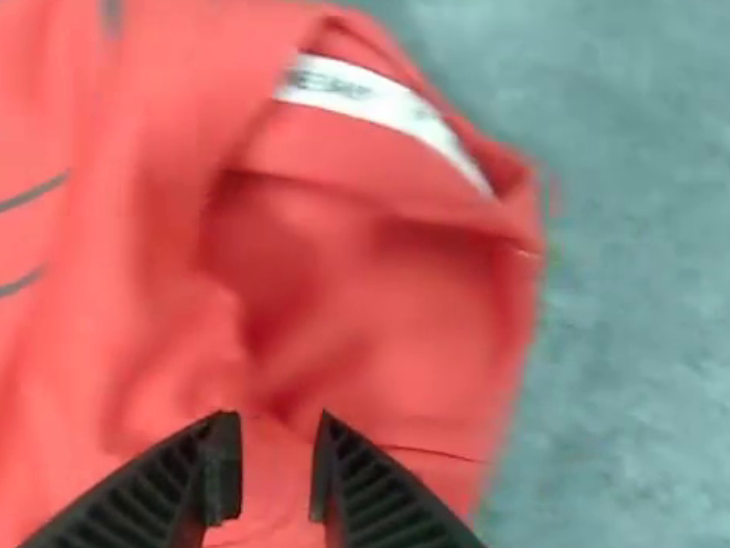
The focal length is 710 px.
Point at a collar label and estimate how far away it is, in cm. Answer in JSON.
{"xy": [375, 98], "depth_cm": 14.9}
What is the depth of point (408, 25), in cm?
15.9
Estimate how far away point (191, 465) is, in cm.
11.6
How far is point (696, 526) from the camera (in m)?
0.191
